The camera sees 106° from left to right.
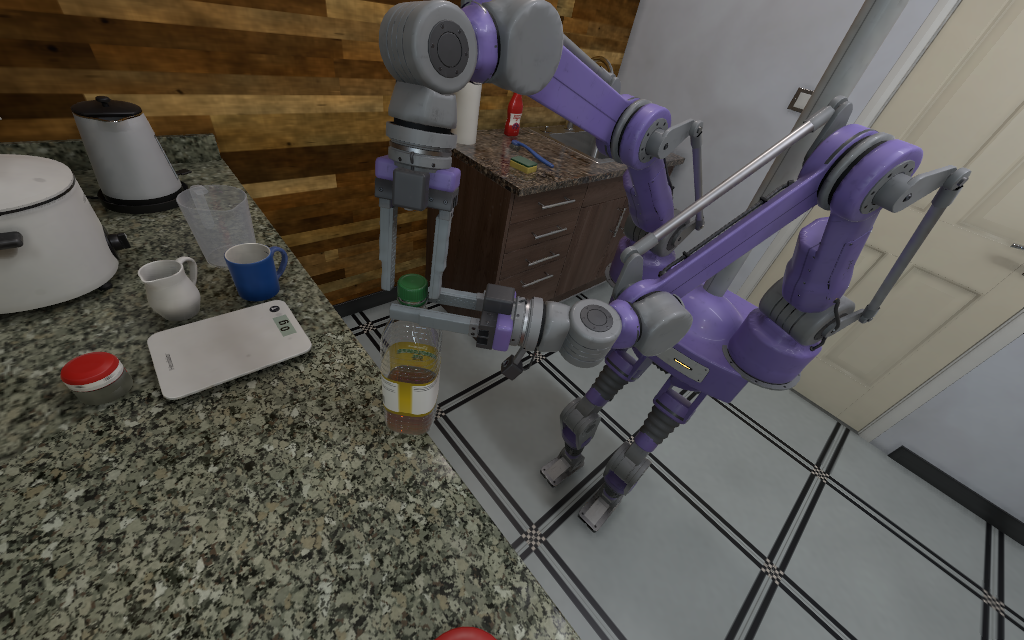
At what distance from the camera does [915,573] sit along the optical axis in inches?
57.61

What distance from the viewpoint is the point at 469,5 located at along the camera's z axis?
1.206 ft

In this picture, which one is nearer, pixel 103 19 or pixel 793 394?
pixel 103 19

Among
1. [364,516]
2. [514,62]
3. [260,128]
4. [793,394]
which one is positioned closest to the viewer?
[514,62]

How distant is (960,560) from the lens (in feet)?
5.038

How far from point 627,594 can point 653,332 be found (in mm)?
1169

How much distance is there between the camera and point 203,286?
808mm

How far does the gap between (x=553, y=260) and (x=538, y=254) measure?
5.69 inches

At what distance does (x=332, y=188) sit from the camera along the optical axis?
1554 mm

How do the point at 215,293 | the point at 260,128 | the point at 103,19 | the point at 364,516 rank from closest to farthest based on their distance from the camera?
the point at 364,516 < the point at 215,293 < the point at 103,19 < the point at 260,128

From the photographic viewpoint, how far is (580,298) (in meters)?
2.444

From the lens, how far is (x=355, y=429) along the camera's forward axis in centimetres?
62.5

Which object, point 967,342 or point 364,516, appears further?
point 967,342

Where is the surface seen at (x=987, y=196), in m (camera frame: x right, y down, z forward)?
(1.749, -0.454, 1.421)

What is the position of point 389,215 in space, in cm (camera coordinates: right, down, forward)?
(-13.3, -11.4, 42.1)

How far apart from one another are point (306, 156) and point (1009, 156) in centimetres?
249.7

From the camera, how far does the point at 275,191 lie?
4.670ft

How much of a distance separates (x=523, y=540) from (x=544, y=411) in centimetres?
55.1

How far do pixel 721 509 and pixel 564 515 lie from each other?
64.9 centimetres

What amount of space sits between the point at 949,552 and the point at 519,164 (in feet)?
7.615

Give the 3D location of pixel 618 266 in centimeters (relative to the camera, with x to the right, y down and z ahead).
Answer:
(27.6, -13.8, 99.9)

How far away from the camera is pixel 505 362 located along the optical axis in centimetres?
54.1

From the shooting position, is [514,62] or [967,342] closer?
[514,62]
